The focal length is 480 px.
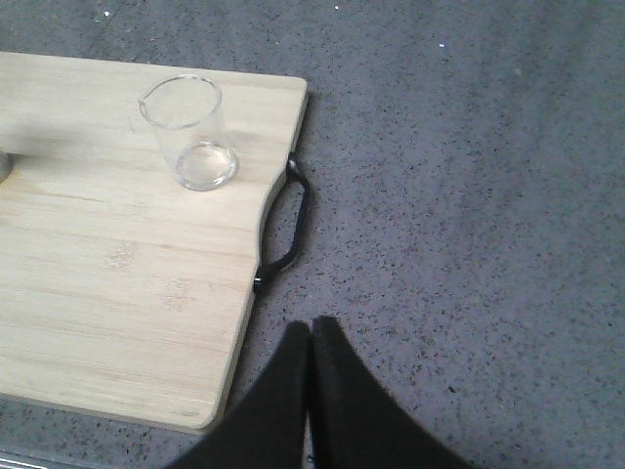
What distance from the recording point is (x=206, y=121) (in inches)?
11.10

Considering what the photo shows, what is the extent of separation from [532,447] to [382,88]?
0.940 feet

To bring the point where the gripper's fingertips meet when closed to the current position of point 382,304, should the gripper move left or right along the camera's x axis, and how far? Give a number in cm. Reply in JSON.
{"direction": "right", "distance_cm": 3.9}

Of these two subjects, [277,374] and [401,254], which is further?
[401,254]

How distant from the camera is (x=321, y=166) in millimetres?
355

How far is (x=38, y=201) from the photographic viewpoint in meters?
0.319

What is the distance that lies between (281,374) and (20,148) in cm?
34.5

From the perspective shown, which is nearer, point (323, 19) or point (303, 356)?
point (303, 356)

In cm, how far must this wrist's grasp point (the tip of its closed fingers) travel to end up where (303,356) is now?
2.4

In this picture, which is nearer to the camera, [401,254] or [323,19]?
[401,254]

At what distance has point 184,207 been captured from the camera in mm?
313

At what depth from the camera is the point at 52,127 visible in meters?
0.362

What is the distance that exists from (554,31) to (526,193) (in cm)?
21.0

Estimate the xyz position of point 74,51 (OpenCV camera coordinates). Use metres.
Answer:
(-0.225, -0.161, 0.448)

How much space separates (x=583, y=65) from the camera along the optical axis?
1.376 ft

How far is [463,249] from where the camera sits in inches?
12.18

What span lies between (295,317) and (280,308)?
0.011 metres

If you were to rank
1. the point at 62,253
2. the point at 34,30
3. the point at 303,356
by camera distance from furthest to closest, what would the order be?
1. the point at 34,30
2. the point at 62,253
3. the point at 303,356

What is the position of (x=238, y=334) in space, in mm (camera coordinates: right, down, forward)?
(-42, 60, 260)

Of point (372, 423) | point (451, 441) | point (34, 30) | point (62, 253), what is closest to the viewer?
point (372, 423)

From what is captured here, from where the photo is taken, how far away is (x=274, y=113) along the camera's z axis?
365 mm

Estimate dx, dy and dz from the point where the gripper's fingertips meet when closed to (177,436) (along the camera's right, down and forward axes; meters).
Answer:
(-0.070, 0.074, 0.123)

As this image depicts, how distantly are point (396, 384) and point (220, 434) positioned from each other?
0.206 m

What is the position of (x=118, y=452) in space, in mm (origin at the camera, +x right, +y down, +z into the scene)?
(-97, 113, 238)

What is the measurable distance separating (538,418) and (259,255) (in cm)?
17.5

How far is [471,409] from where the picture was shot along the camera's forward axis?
251 millimetres

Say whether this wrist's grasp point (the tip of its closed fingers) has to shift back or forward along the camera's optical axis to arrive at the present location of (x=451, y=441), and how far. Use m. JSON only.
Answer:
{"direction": "forward", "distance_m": 0.125}
